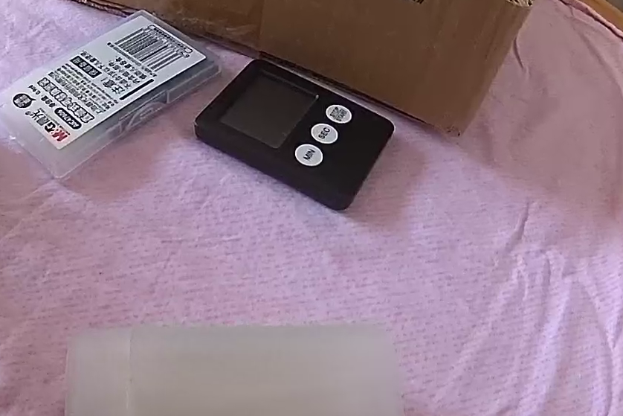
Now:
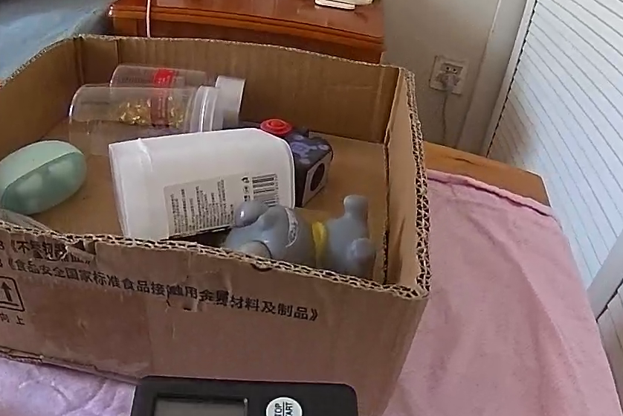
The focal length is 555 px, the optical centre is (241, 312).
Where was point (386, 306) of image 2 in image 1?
[489, 5]
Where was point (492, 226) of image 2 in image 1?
[602, 50]
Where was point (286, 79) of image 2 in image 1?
out of view
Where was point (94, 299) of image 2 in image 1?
out of view
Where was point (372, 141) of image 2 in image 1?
out of view
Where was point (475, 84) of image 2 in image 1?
out of view
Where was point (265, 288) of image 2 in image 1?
out of view
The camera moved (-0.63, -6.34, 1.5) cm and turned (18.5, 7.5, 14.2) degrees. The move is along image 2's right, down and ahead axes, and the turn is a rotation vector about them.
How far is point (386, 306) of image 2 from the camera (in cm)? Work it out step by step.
Same point in image 1: (489, 5)
Lens distortion: too large to triangulate
Estimated depth ≈ 17.6 cm
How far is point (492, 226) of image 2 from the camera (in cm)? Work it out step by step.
Same point in image 1: (602, 50)
Lens distortion: too large to triangulate
Estimated depth ≈ 33.8 cm
